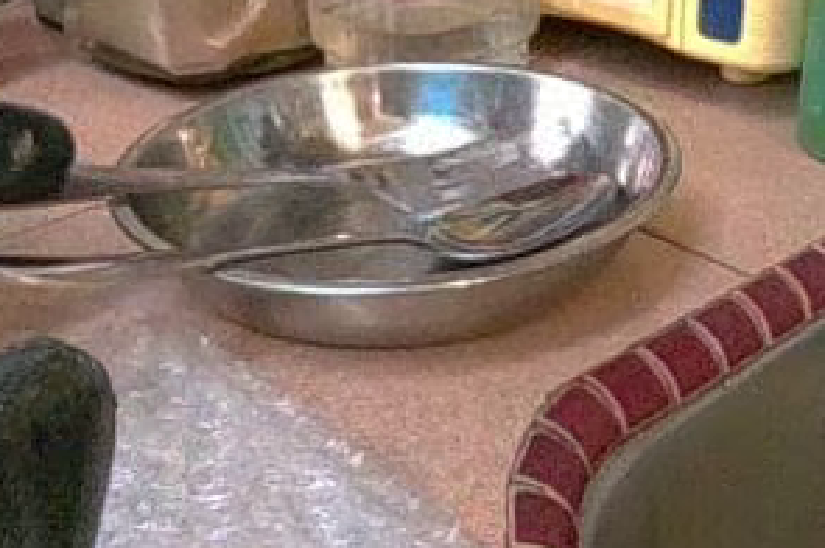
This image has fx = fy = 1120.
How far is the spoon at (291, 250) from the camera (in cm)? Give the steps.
Actual size ≈ 16.2 cm
Endpoints: (68, 282), (611, 206)
Size in the image = sqrt((611 - 68)^2 + (282 - 206)^2) = 548 px
Distance from the camera = focal length * actual size / size in the image = 1120 * 16.2 / 548 = 33.1 cm
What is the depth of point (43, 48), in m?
0.548
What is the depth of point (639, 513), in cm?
28.1
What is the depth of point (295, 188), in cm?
37.0
